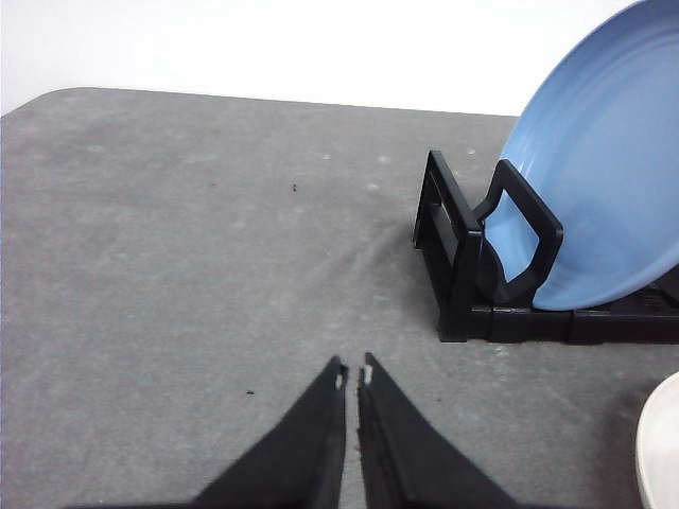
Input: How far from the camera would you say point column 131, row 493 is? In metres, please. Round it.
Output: Point column 131, row 493 sits about 0.21 metres away.
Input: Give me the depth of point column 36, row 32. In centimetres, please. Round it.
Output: Depth: 63 centimetres.
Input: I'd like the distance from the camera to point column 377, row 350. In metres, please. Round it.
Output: Depth: 0.29 metres.
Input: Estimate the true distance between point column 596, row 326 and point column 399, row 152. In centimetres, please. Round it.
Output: About 32 centimetres apart.
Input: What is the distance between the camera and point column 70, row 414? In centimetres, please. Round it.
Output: Looks like 24 centimetres.
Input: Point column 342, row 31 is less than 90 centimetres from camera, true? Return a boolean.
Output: true
